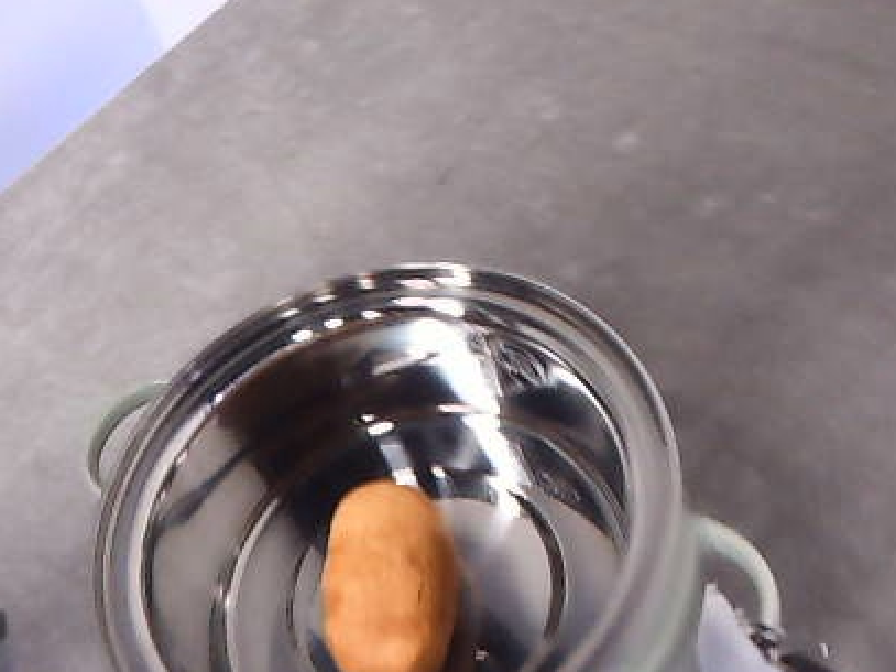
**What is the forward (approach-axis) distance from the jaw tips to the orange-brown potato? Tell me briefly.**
Looks like 9.3 inches.

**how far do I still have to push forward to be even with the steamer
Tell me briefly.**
9.9 inches or so.

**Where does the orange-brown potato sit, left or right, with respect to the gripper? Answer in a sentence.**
Pretty sure it's right.

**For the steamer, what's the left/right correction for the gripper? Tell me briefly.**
From here, 4.0 inches left.

